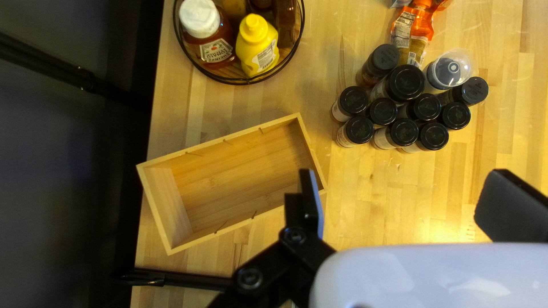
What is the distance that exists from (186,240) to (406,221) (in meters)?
0.401

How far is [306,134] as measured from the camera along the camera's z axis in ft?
1.680

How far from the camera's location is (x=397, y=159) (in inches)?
22.49

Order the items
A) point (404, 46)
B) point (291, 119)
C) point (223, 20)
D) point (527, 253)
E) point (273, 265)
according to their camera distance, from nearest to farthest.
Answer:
1. point (527, 253)
2. point (273, 265)
3. point (223, 20)
4. point (291, 119)
5. point (404, 46)

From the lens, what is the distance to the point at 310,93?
581mm

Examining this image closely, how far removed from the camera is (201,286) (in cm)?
55.7

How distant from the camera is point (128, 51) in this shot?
0.765 metres

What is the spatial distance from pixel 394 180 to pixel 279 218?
9.13 inches

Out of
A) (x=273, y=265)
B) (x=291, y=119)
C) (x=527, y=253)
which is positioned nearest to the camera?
(x=527, y=253)

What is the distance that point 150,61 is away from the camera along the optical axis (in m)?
0.852

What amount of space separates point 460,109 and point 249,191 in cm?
37.7

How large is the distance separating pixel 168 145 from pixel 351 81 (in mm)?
377

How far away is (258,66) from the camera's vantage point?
19.64 inches

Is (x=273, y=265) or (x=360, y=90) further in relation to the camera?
(x=360, y=90)

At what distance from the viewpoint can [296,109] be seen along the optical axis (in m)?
0.581

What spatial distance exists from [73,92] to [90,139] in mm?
103

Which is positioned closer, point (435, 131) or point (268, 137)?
point (435, 131)

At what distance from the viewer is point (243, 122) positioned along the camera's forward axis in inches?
22.99

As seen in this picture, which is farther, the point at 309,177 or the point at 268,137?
the point at 268,137

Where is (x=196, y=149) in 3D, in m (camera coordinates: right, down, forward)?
(-0.122, -0.016, 0.480)

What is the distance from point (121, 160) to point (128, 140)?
0.189 feet

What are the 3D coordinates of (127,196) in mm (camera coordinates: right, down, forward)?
(-380, 98, 787)

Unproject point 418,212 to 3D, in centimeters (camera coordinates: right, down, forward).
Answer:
(27.6, 10.0, 56.7)
